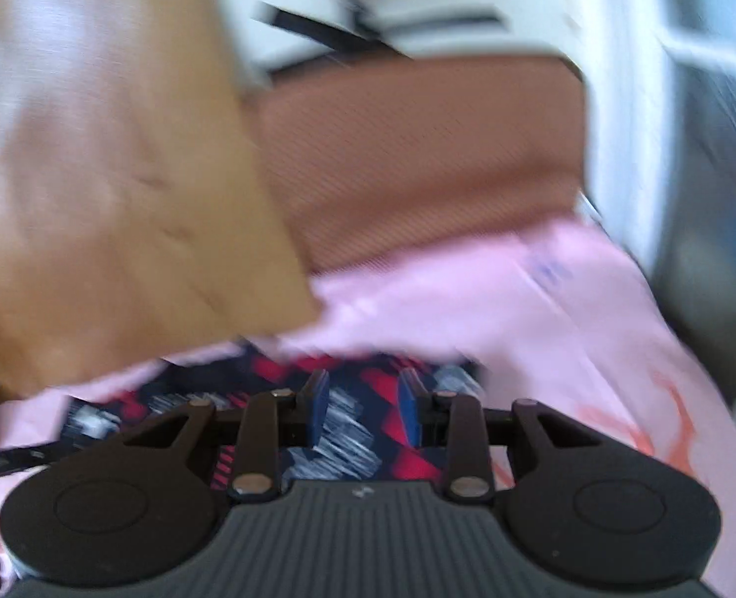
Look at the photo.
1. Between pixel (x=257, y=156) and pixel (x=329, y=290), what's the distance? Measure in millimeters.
Just about 146 millimeters.
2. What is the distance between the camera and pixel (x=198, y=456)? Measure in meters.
It's about 0.068 meters away.
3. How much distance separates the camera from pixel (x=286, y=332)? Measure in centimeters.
Looks like 31.7 centimeters.
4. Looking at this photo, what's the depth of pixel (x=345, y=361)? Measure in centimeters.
Roughly 29.8 centimeters.
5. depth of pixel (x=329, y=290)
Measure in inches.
13.6 inches, roughly.
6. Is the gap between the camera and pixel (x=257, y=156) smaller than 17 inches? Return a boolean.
true
